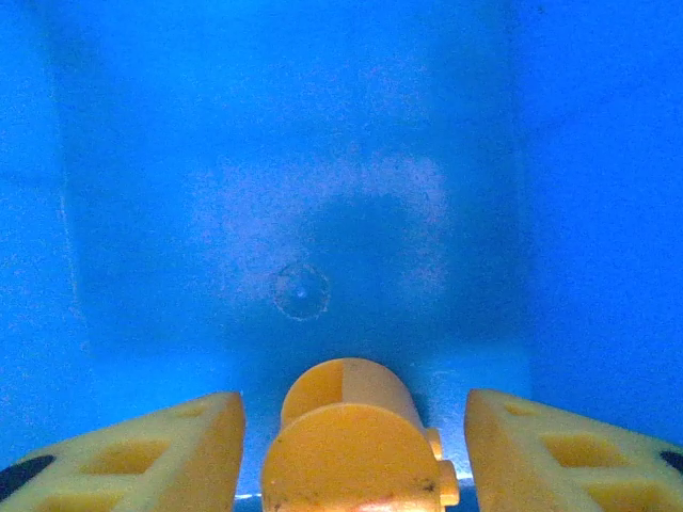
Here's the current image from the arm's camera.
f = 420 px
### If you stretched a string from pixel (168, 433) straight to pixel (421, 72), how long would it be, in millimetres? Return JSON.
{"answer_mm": 105}

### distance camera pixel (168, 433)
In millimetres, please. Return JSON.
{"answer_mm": 71}

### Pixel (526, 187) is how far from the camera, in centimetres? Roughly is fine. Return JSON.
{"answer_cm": 11}

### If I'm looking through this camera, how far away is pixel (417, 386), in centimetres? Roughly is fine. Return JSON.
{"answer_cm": 12}

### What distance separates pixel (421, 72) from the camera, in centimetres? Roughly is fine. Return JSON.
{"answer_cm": 11}

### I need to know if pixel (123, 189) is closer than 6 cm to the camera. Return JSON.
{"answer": false}

